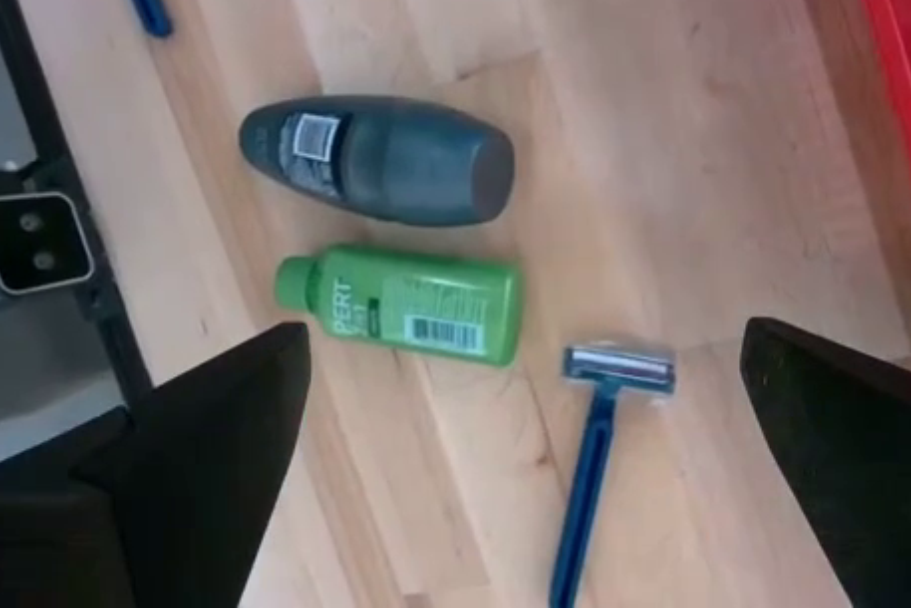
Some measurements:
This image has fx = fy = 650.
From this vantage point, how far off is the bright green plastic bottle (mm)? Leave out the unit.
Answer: 238
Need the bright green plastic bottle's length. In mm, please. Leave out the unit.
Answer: 99
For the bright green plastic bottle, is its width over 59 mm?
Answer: no
